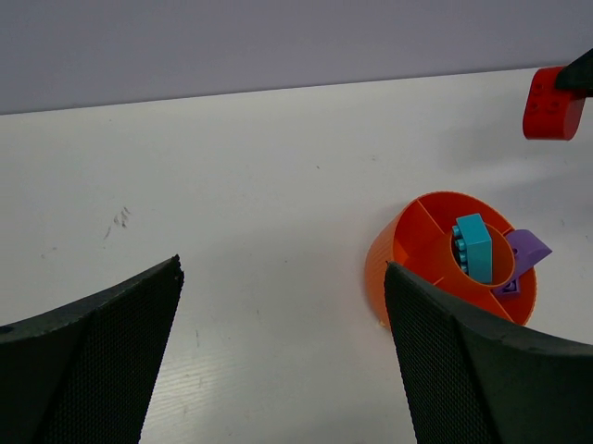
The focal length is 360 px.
Prompt: To line up the gripper with the purple block seen at (530, 250), which way, left or right, should the gripper be moved in the camera's view?
Response: right

Prompt: If someone wants the gripper to touch the purple block seen at (530, 250), which way, right or left, should they move it in the camera's view?
Response: right

Prompt: If I draw an arrow from the gripper to the teal block seen at (470, 231), does it point right or left?
Response: right

